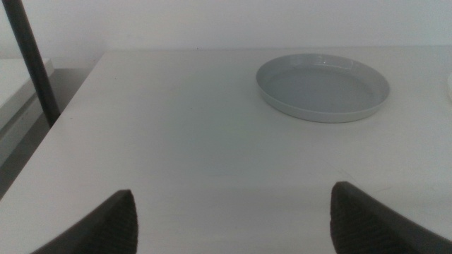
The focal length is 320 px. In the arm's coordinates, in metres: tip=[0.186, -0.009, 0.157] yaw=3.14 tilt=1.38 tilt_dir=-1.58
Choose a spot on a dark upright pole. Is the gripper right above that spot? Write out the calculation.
Dark upright pole: pixel (32, 60)
Where the gripper would land: below the image
Offset right in the image ≈ -0.239 m
Offset up in the image ≈ 0.301 m
Image right, in the arm's axes = (cos(yaw), sin(yaw)) = (cos(3.14), sin(3.14)) = (-1.000, 0.002)
Image up, in the arm's axes = (-sin(yaw), cos(yaw)) = (-0.002, -1.000)
Move = offset right · image right + offset up · image up = -0.239 · (-1.000, 0.002) + 0.301 · (-0.002, -1.000) = (0.238, -0.301) m
New position = tip + move = (0.186, -0.009) + (0.238, -0.301) = (0.424, -0.310) m
Length of the move = √(0.238² + (-0.301)²) = 0.384 m
Lined up (within 0.02 m)? 0.384 ≥ 0.02, so no
